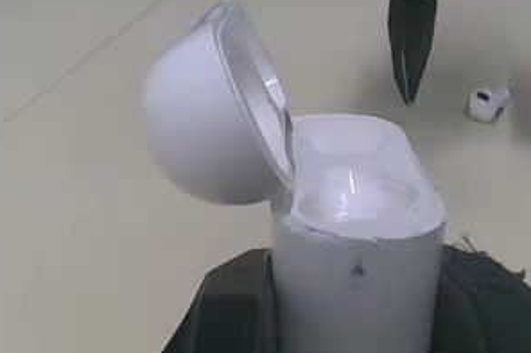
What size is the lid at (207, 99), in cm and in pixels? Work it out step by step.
Physical span: about 2.1 cm
Endpoints: (182, 38), (251, 204)
Span in the image = sqrt((251 - 182)^2 + (204 - 38)^2) = 180 px
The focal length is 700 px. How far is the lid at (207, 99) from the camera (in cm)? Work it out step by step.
Depth = focal length * physical span / span in the image = 700 * 2.1 / 180 = 8.2 cm
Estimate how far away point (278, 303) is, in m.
0.085
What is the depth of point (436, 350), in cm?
8.4
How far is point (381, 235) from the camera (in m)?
0.075
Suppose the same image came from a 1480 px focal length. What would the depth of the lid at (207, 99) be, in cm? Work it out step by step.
Depth = focal length * physical span / span in the image = 1480 * 2.1 / 180 = 17.3 cm
